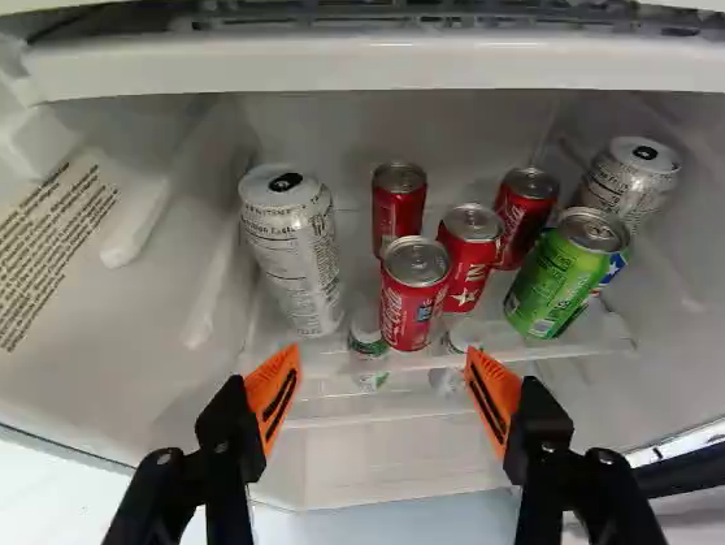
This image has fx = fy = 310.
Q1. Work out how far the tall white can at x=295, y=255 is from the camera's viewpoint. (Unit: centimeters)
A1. 22.9

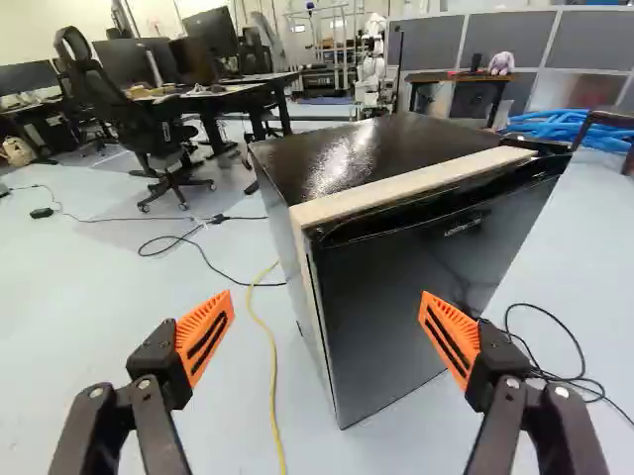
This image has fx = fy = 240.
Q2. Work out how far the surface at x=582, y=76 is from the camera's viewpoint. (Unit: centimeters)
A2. 237.6

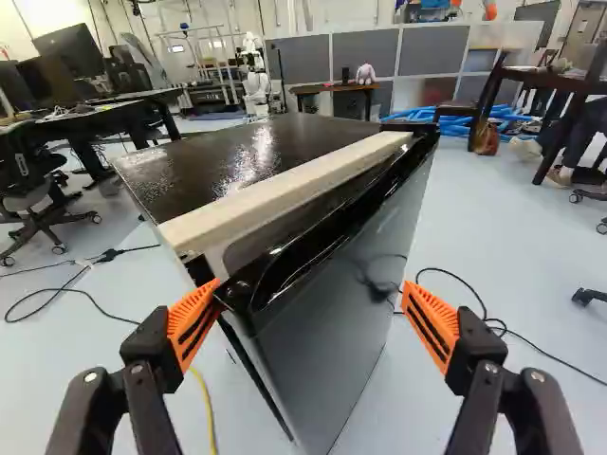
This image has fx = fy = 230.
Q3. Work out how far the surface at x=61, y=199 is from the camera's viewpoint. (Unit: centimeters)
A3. 207.4

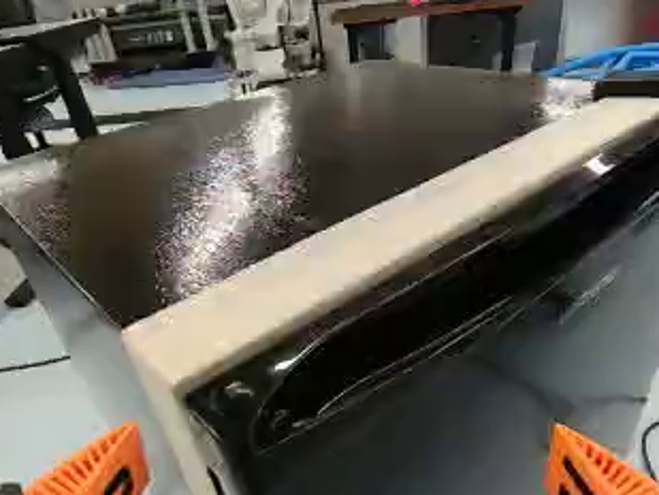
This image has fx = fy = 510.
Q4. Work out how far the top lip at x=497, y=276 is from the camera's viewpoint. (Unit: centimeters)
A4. 24.7

